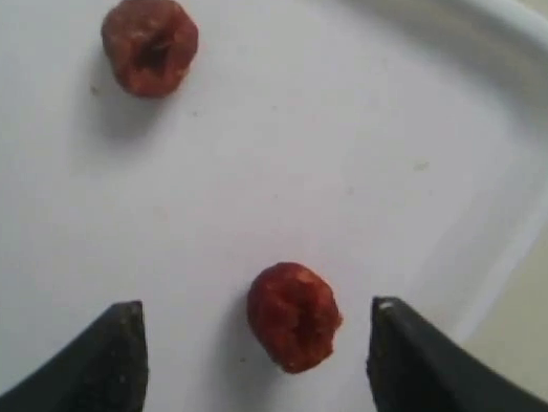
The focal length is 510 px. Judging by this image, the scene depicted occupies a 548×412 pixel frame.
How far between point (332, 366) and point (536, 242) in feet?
0.235

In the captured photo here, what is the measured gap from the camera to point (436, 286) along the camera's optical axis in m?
0.160

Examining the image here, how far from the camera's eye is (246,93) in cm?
14.6

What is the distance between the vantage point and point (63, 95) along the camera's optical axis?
0.143 m

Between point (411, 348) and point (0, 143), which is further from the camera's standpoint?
point (0, 143)

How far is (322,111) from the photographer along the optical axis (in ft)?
0.486

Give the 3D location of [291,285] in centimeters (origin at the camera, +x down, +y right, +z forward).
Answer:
(2.1, 0.5, 14.0)

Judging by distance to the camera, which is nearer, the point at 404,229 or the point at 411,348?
the point at 411,348

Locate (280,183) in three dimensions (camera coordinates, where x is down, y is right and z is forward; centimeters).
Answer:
(-0.6, 0.2, 15.2)

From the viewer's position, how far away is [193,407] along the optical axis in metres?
0.165

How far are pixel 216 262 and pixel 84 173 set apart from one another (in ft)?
0.153

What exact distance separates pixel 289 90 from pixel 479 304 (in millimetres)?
86

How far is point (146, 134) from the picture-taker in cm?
14.7

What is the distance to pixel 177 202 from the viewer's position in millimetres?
151

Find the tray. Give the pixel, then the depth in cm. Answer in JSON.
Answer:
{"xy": [546, 71], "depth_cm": 14.7}

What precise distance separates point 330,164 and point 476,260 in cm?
5.3

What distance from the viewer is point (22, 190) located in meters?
0.148
